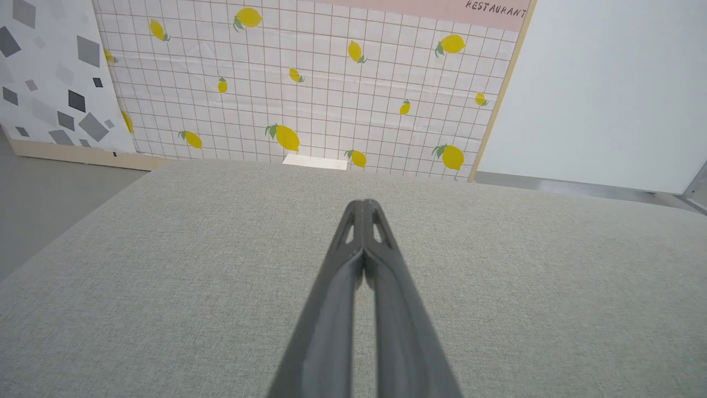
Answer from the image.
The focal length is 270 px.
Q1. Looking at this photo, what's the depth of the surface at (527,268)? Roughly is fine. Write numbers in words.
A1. Two hundred eighty-six millimetres

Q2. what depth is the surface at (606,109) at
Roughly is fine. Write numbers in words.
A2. Nine hundred eighty-nine millimetres

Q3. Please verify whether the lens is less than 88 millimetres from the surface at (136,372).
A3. No

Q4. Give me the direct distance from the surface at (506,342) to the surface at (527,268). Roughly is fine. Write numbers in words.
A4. One hundred four millimetres

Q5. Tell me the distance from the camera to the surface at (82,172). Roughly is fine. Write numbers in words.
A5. One thousand thirty-six millimetres

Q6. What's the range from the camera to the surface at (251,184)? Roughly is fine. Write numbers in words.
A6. Three hundred ninety-one millimetres

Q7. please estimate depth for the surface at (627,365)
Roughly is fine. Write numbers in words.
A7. Two hundred five millimetres

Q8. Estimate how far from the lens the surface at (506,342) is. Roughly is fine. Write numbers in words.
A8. Two hundred fifteen millimetres

